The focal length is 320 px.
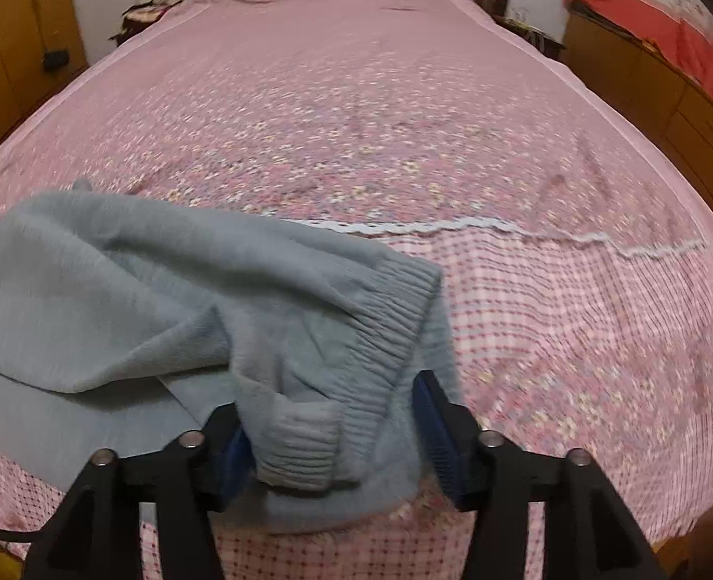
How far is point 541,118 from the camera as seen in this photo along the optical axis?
11.64 inches

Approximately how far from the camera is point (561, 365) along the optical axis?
13.8 cm

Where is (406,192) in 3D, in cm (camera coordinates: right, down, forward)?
(3.3, -6.3, 19.8)

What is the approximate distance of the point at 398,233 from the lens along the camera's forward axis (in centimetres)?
17.7

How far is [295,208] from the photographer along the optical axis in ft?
0.609

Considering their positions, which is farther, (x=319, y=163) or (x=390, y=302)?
(x=319, y=163)

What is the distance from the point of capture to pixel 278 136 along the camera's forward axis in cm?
23.2

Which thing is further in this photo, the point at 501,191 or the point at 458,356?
the point at 501,191

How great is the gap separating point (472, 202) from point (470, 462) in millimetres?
169

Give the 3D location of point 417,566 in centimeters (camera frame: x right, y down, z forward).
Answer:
(2.7, 11.1, 9.2)

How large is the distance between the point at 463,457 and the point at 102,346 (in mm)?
155

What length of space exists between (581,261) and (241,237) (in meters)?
0.209

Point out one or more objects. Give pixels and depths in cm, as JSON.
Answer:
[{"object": "pink floral bedspread", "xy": [395, 118], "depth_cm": 25.3}]

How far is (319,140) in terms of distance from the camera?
22.9cm

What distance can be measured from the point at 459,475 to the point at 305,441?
0.049m

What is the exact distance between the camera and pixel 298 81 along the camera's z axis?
304mm

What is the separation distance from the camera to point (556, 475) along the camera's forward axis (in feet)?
0.204

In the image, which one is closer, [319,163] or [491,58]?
[319,163]
